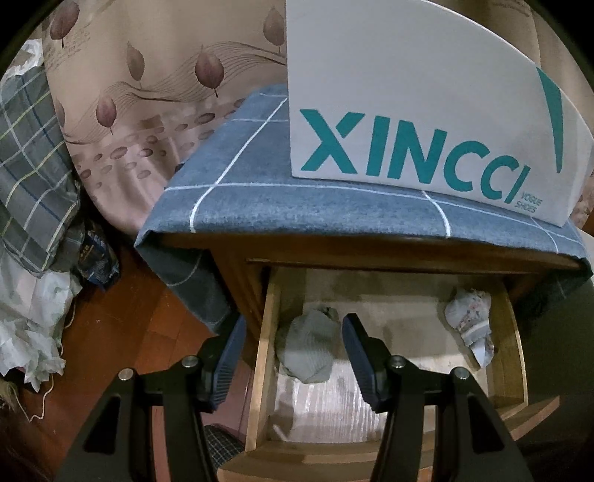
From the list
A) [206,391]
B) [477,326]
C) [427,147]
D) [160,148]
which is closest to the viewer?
[206,391]

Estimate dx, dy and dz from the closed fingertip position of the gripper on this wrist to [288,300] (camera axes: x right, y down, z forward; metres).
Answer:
(-0.007, 0.029, 0.188)

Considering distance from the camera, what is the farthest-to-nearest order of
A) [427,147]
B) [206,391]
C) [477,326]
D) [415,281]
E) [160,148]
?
[160,148] → [415,281] → [477,326] → [427,147] → [206,391]

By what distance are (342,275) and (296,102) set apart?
11.08 inches

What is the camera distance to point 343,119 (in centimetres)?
9.7

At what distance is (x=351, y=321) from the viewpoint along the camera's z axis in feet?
0.345

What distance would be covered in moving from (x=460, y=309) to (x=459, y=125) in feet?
0.905

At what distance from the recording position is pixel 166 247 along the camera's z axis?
0.488 ft

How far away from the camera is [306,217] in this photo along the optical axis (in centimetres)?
9.9

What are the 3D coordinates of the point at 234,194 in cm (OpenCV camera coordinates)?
(-3.0, -3.1, 11.0)

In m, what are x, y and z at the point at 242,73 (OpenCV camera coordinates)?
(-0.102, -0.363, 0.343)

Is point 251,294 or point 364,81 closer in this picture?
point 364,81

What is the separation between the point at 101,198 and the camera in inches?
16.31

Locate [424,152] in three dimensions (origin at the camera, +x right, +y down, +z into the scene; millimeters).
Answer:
(73, -57, 102)

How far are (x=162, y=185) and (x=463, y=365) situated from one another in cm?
67.2

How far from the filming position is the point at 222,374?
7.7cm

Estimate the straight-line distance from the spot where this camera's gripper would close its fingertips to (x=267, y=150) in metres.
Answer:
0.115

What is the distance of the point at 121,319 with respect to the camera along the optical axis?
558 mm

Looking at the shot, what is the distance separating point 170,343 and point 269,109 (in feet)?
1.943

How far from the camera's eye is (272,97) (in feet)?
0.881

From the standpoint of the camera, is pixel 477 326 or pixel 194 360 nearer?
pixel 194 360

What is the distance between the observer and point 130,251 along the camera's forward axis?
73.1 centimetres

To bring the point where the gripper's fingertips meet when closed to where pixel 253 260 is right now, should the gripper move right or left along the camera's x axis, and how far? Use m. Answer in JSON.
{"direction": "left", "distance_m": 0.035}

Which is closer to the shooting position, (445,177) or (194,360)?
(194,360)

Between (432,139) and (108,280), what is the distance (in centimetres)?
92.1

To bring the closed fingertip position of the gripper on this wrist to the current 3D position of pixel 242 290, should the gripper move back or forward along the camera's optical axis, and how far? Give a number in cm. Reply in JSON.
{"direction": "forward", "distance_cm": 10.8}

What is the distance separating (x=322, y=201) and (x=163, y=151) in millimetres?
459
